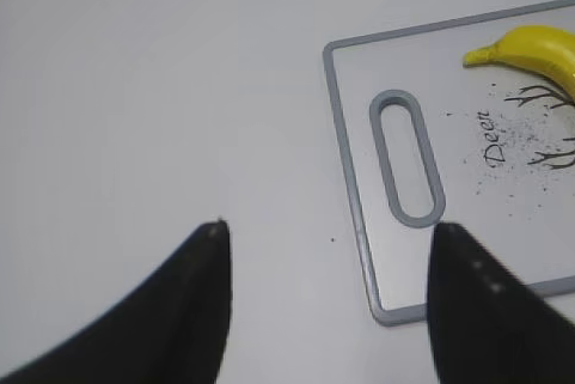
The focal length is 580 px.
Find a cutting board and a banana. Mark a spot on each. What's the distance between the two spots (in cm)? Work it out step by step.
Cutting board: pixel (485, 148), depth ≈ 43.2 cm
Banana: pixel (549, 50), depth ≈ 43.4 cm
Gap across the image ≈ 8.6 cm
Depth gap = 43.4 - 43.2 = 0.2 cm
Straight-line distance = √(gap across the image² + depth gap²) = √(8.6² + 0.2²) = 8.6 cm
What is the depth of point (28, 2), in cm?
55.3
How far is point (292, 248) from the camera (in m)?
0.418
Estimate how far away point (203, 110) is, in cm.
47.9
